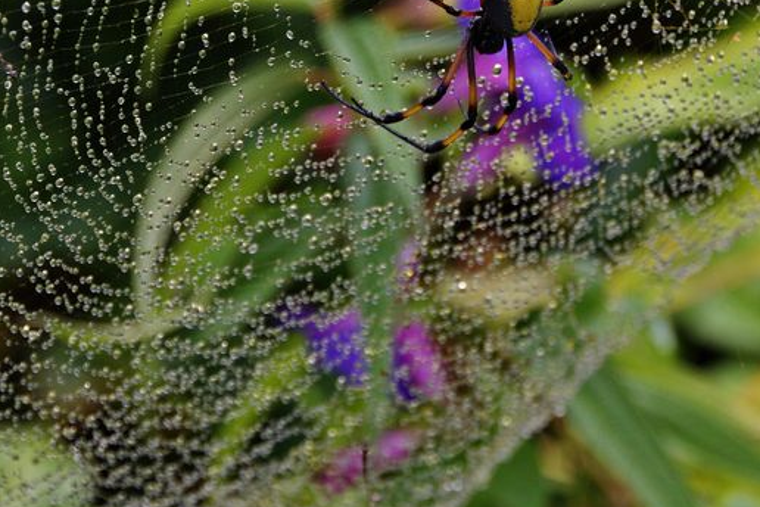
From the image, the width of the green leaf seen at (376, 204) is estimated at 17 mm.
In this image, the depth of the purple flower seen at (532, 115) is roughly 477 mm.
The green leaf seen at (376, 204) lies at roughly 486 mm from the camera.
The overall length of the green leaf seen at (376, 204) works out to 98 mm.
The camera's distance to the spider seen at (497, 15) comes out to 410 mm.
The spider seen at (497, 15) lies at a distance from the purple flower seen at (532, 115) of about 71 mm.
